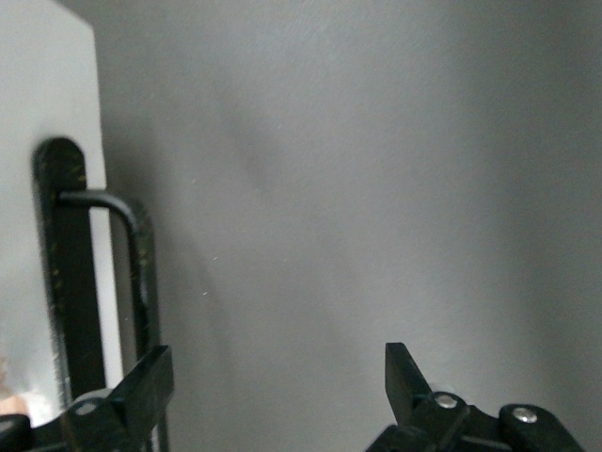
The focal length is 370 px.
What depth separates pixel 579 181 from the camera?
30.0cm

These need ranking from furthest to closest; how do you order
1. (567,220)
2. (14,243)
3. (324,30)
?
(567,220) > (324,30) > (14,243)

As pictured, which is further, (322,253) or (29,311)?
(322,253)

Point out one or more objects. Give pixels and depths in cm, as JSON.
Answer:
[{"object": "black handle", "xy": [141, 264], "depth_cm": 15.6}]

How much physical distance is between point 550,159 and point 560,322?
0.145m

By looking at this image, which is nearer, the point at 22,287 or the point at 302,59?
the point at 22,287

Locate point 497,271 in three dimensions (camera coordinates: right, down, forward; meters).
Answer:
(0.168, 0.036, 0.314)

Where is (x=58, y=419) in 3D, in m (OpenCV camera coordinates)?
(-0.071, 0.055, 0.104)

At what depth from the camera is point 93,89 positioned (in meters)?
0.179

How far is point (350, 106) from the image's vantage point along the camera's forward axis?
0.948 ft

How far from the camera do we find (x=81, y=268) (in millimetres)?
170

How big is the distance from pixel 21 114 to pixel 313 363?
0.277m

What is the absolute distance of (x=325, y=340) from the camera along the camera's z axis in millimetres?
325

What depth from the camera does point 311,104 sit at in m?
0.288

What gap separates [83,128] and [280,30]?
0.172 m

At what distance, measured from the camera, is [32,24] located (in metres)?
0.145

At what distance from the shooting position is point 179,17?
0.275 m

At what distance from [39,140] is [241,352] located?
236 millimetres
